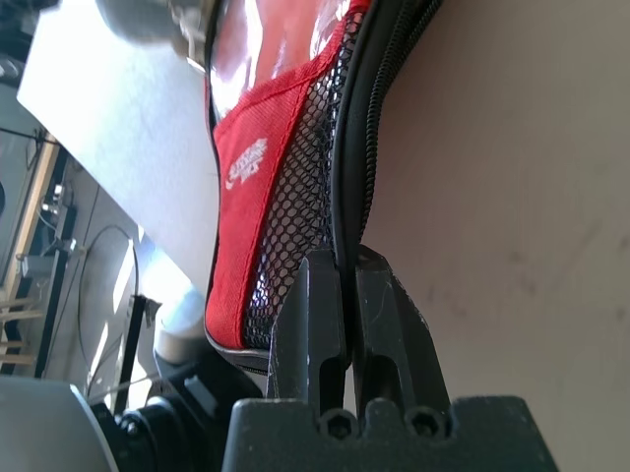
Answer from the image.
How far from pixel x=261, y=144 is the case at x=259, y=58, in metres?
0.057m
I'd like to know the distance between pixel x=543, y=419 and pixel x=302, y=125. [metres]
0.145m
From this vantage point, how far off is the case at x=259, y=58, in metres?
0.187m
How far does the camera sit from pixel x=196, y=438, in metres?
0.295m
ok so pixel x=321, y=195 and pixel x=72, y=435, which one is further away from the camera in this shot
pixel x=72, y=435
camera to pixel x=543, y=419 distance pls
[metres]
0.146m
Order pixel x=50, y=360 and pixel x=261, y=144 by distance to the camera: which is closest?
pixel x=261, y=144
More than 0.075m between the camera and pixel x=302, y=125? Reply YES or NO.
YES
